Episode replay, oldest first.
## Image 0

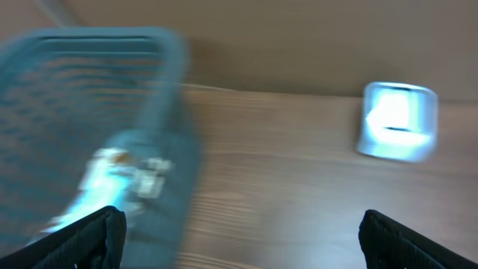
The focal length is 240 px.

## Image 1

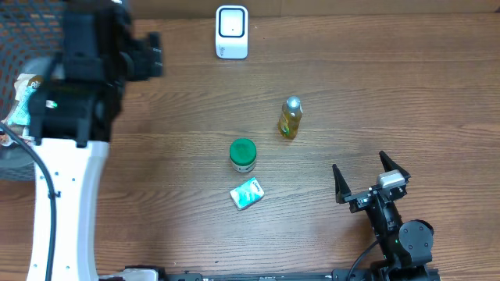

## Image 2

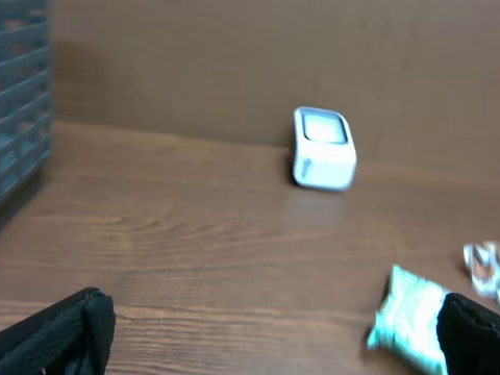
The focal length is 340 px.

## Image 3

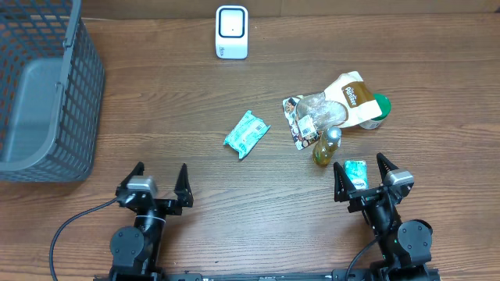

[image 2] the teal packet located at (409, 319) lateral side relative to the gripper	right
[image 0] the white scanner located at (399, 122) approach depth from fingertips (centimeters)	33.1
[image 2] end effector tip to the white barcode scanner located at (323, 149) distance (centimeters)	41.5
